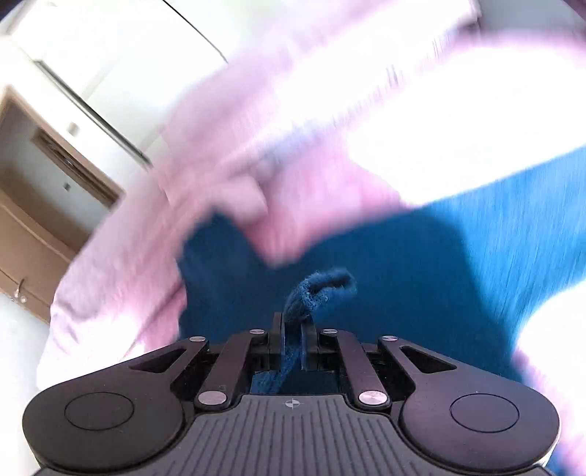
* **sensor-to-spot at pixel (256, 348) distance:** 0.094 meters.
* **sensor-to-spot at pixel (397, 405) distance:** 0.056 meters.
* **sensor-to-spot at pixel (376, 357) distance:** 0.087 meters.
* **sensor-to-spot at pixel (308, 446) distance:** 0.044 meters.
* **sensor-to-spot at pixel (390, 450) distance:** 0.041 meters.
* **sensor-to-spot at pixel (210, 352) distance:** 0.086 meters.
* **distance camera to the spot at pixel (403, 464):** 0.037 meters.
